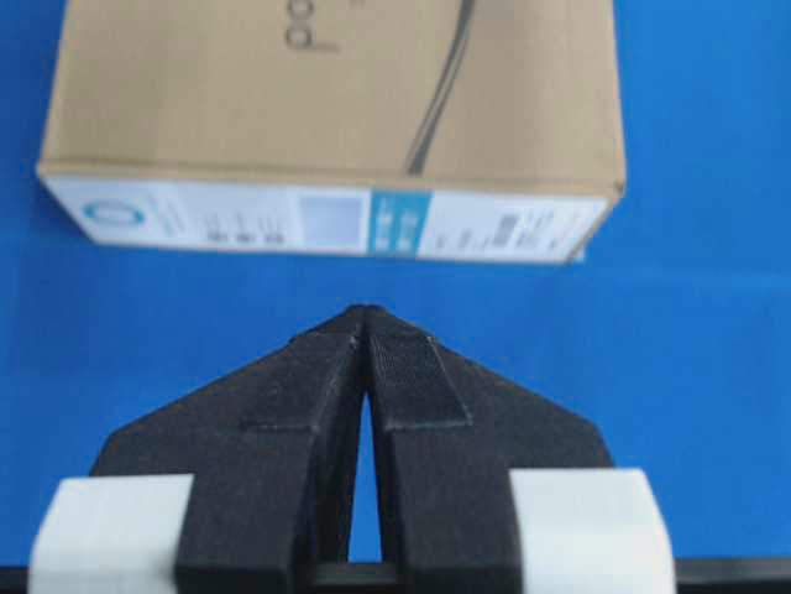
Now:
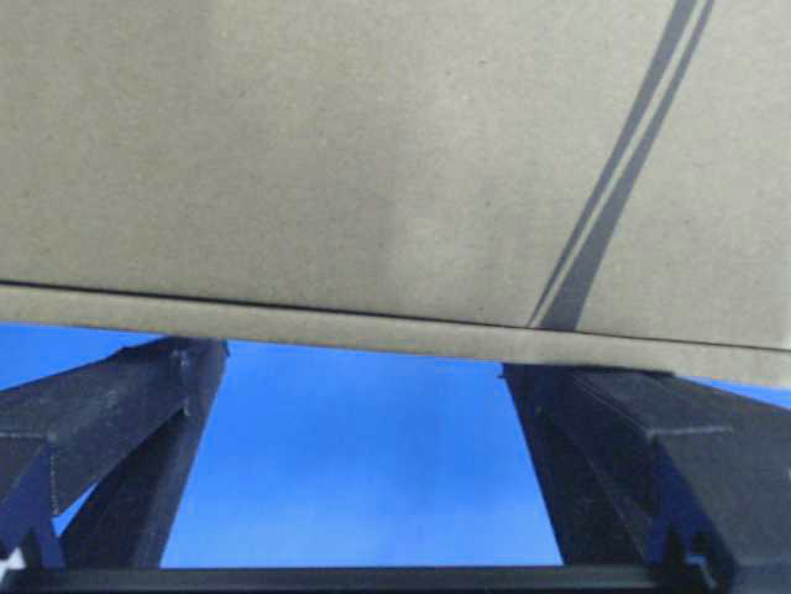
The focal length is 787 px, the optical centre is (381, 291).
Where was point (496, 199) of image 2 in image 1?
out of view
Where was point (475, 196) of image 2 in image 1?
out of view
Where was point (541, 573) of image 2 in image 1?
on the gripper
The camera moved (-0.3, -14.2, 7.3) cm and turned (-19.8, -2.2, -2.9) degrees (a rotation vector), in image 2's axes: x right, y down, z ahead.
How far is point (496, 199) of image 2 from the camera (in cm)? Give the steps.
In image 1: out of view, so can't triangulate
Estimated depth ≈ 11.1 cm
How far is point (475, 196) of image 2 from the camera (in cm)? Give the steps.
In image 1: out of view, so can't triangulate
Estimated depth ≈ 11.1 cm
